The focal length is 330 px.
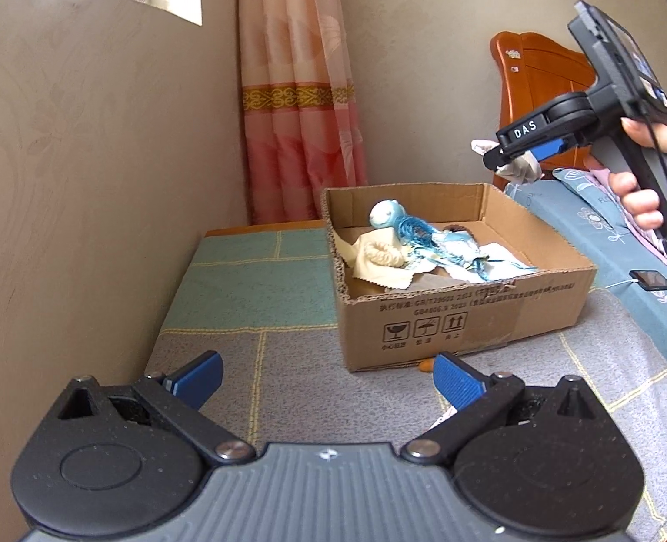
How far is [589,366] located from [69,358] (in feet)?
1.470

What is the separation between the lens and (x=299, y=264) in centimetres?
39.8

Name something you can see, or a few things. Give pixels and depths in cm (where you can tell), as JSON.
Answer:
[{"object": "blue plush toy", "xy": [386, 214], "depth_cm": 39.5}, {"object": "cardboard box", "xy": [462, 316], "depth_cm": 23.7}, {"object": "bed", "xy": [615, 229]}, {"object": "phone", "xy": [651, 280]}, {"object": "cream scrunchie", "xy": [382, 255], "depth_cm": 33.0}]

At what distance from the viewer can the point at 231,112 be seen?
664mm

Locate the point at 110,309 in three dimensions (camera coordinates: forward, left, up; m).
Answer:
(0.233, 0.194, -0.033)

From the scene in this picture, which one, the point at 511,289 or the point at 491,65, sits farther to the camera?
the point at 491,65

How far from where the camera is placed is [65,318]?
6.76 inches

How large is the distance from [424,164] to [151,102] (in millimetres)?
1129

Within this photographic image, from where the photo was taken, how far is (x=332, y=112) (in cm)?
77.3

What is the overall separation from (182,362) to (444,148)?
1.255m

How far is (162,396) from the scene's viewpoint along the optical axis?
7.6 centimetres

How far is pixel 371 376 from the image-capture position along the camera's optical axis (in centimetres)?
25.1

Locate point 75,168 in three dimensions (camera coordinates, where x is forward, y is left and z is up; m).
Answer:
(0.183, 0.200, 0.082)

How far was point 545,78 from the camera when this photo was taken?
91.4cm

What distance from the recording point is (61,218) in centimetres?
17.2

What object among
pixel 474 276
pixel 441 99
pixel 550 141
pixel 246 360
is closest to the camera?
pixel 550 141

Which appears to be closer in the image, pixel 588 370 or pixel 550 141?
pixel 550 141

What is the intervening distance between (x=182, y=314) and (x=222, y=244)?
153 mm
